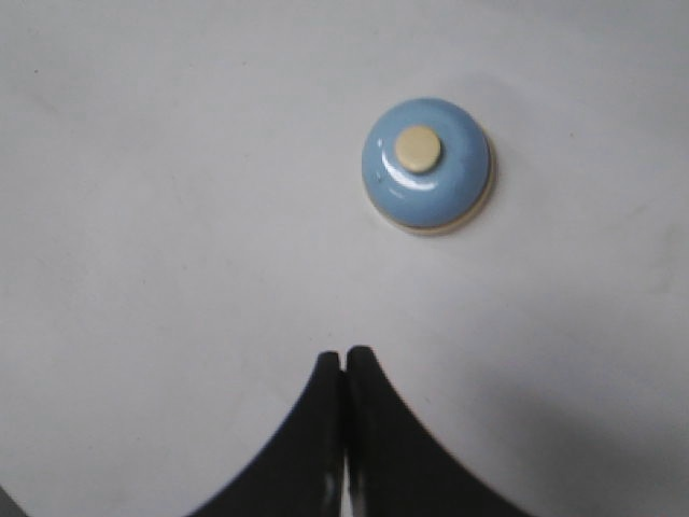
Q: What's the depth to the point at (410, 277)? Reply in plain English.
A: Somewhere near 10.6 in.
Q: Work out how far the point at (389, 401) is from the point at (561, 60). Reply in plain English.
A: Around 9.1 in, point to point.
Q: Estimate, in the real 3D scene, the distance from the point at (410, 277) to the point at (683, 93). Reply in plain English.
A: Roughly 6.0 in.
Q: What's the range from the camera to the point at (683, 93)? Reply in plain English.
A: Roughly 9.8 in from the viewpoint.
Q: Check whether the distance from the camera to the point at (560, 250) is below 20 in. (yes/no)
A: yes
